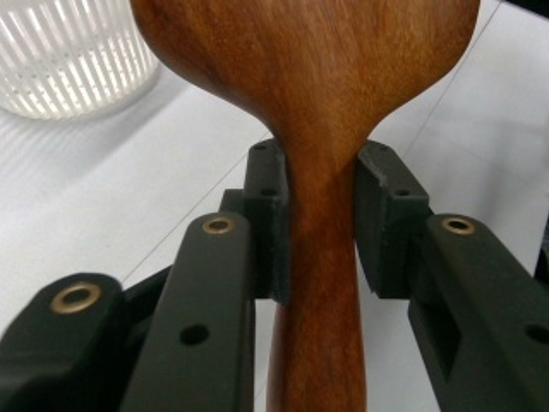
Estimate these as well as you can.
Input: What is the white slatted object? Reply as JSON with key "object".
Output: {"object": "plastic basket"}
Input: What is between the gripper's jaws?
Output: A wooden utensil's handle
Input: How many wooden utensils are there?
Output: Just one
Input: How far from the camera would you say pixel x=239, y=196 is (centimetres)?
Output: 10.1 cm.
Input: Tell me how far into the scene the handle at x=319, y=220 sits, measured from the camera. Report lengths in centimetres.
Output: 10.2 cm.
